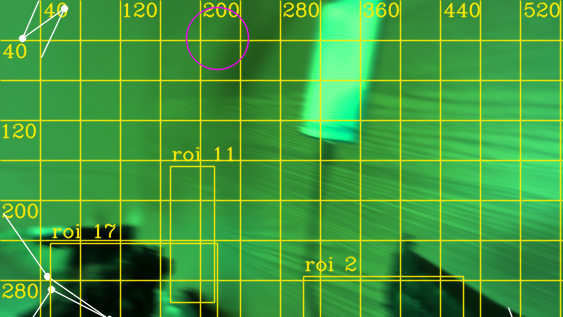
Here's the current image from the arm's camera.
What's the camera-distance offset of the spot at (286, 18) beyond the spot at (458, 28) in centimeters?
Approximately 17.3 cm.
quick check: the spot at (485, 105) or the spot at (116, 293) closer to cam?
The spot at (116, 293).
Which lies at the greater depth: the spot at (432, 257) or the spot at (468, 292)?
The spot at (432, 257).
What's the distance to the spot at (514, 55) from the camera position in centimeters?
Approximately 20.6 cm.
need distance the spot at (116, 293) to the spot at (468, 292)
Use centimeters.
Approximately 8.2 cm.
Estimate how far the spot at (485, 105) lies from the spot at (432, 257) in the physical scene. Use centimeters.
Approximately 12.7 cm.
